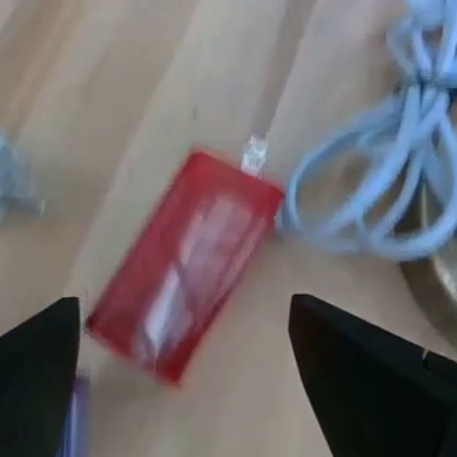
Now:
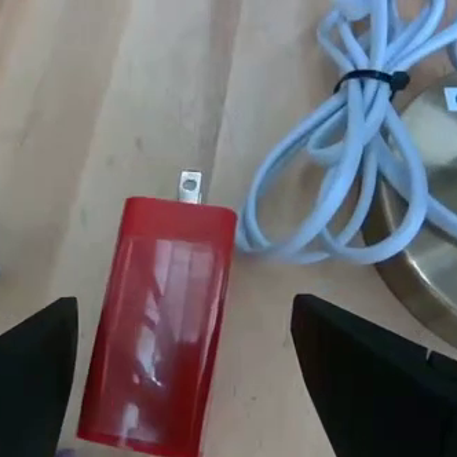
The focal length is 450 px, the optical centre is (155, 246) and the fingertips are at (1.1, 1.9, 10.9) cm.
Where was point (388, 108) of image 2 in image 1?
[444, 114]
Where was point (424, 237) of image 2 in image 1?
out of view
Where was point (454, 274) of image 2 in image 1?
out of view
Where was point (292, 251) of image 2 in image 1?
[323, 235]
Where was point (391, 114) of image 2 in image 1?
[445, 121]
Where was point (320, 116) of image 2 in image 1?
[375, 113]
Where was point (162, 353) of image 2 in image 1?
[173, 304]
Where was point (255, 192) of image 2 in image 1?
[298, 176]
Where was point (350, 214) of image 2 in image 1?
[387, 209]
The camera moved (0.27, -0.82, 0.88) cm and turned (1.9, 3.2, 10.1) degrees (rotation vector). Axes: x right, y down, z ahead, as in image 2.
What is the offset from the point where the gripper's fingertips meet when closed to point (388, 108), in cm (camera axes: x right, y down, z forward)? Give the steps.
Same point in image 1: (444, 114)
Lens distortion: small, but the point shifts too little to triangulate reliably
Depth: about 12.6 cm
Right of the camera = (x - centre x) * depth / focal length = (388 - 155) * 12.6 / 450 = 6.5 cm
Down from the camera = (y - centre y) * depth / focal length = (108 - 246) * 12.6 / 450 = -3.9 cm
Offset = (right, down, depth) - fingertips = (6.5, -3.9, 12.6) - (1.1, 1.9, 10.9) = (5.4, -5.8, 1.7) cm
Would the fingertips close on that exact spot? no
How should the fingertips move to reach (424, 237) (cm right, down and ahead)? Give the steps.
Same point in image 1: out of view, so can't triangulate
Depth: about 12.5 cm
Right of the camera = (x - centre x) * depth / focal length = (424 - 155) * 12.5 / 450 = 7.5 cm
Down from the camera = (y - centre y) * depth / focal length = (237 - 246) * 12.5 / 450 = -0.2 cm
Offset = (right, down, depth) - fingertips = (7.5, -0.2, 12.5) - (1.1, 1.9, 10.9) = (6.4, -2.1, 1.6) cm
Would the fingertips close on that exact spot? no
